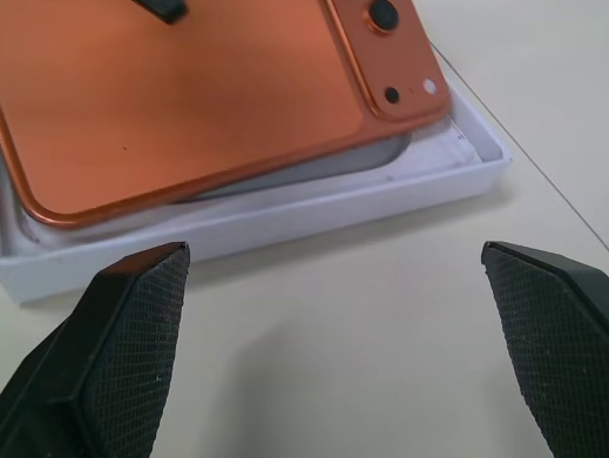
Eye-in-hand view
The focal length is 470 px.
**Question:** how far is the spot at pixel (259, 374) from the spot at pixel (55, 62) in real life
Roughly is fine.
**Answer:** 106 millimeters

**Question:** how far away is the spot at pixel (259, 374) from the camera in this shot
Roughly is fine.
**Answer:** 132 millimeters

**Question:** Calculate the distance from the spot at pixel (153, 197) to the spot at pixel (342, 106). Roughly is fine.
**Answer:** 78 millimeters

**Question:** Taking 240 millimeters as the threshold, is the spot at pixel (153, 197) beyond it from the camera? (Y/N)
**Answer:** N

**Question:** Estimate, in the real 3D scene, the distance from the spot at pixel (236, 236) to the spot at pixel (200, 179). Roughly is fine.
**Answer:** 22 millimeters

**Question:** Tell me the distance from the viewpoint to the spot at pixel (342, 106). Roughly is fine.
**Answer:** 172 millimeters

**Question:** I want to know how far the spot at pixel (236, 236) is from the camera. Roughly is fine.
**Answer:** 150 millimeters

